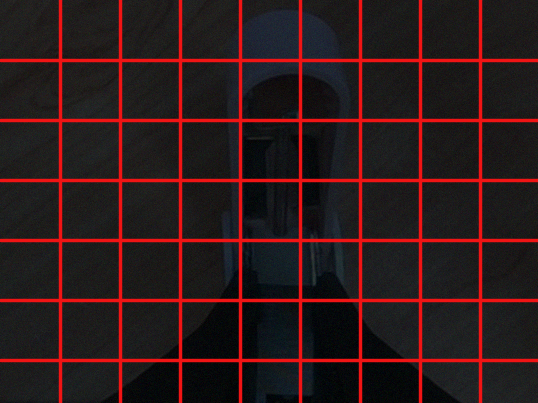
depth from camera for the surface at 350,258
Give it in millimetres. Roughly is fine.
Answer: 191 millimetres
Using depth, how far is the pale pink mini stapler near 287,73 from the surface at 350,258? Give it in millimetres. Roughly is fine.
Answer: 76 millimetres
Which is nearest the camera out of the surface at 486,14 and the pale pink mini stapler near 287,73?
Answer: The pale pink mini stapler near 287,73
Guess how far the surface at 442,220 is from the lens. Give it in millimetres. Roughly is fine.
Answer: 193 millimetres
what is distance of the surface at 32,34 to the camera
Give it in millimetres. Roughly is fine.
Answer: 193 millimetres
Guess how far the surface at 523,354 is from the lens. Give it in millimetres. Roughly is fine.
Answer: 191 millimetres
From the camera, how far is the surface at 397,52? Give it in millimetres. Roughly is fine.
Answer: 197 millimetres
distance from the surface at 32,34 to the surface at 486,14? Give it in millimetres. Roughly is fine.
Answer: 123 millimetres
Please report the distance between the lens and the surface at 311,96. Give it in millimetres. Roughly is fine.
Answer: 138 millimetres
